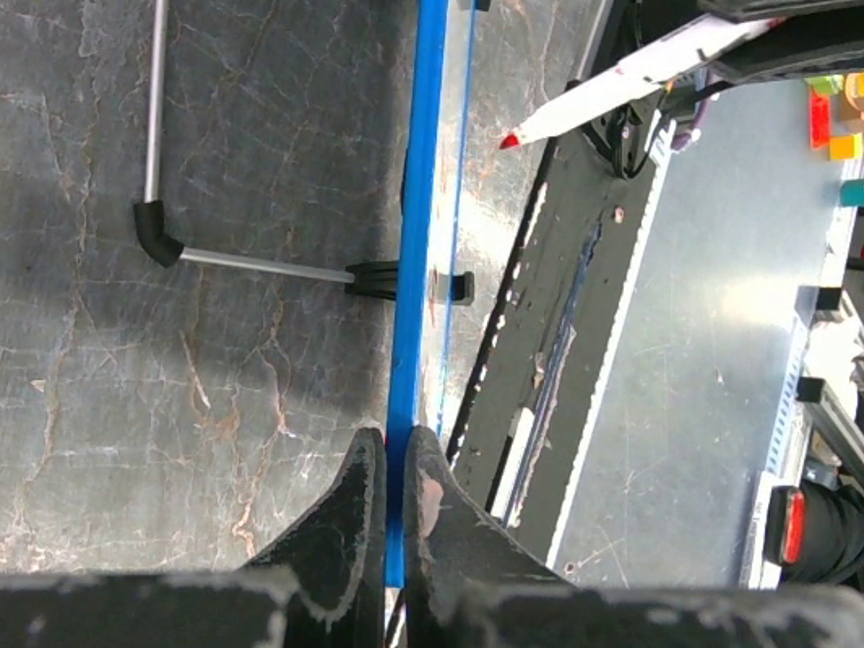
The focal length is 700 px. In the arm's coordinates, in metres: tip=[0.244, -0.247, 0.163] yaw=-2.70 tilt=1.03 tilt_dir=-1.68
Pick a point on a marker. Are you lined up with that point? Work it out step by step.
Marker: at (689, 49)
Going straight down, the gripper lands at: (127, 389)
Gap right in the image ≈ 0.062 m
Gap up in the image ≈ 0.088 m
Image right, in the arm's axes = (cos(yaw), sin(yaw)) = (cos(-2.70), sin(-2.70)) = (-0.904, -0.427)
Image up, in the arm's axes = (-sin(yaw), cos(yaw)) = (0.427, -0.904)
Move = gap right * image right + gap up * image up = 0.062 * (-0.904, -0.427) + 0.088 * (0.427, -0.904) = (-0.018, -0.106) m
Goal = tip + move = (0.244, -0.247) + (-0.018, -0.106) = (0.226, -0.353) m
Distance to move = sqrt((-0.018)^2 + (-0.106)^2) = 0.108 m
Lined up (within 0.02 m)? 0.108 >= 0.02, so no
